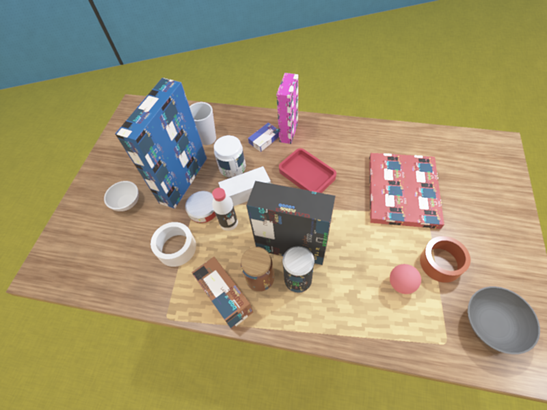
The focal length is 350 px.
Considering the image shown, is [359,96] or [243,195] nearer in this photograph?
[243,195]

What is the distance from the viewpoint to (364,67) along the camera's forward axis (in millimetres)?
2642

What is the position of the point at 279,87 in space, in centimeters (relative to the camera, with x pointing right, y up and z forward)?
(1.7, 30.9, 92.0)

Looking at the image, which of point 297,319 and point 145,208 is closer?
point 297,319

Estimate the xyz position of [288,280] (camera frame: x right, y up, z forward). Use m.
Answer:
(0.032, -0.166, 0.769)

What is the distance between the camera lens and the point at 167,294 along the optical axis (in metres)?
0.833

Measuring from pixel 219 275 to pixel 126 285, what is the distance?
0.252 meters

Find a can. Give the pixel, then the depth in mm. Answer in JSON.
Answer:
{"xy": [200, 207], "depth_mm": 916}

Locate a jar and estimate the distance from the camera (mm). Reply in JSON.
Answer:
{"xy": [258, 268], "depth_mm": 737}

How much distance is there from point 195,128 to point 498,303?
0.837 metres

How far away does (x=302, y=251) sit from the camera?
0.739 metres

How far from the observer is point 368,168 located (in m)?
0.996

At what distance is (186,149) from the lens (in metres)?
0.923

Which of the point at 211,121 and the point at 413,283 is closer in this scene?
the point at 413,283

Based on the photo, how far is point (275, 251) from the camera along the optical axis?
33.68 inches

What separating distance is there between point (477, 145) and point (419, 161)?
20.2 cm

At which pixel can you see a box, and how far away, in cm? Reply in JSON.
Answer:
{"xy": [264, 137], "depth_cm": 104.9}

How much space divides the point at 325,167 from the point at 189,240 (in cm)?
42.4

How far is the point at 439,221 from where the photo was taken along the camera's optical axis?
0.869m

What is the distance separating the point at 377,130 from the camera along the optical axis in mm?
1069
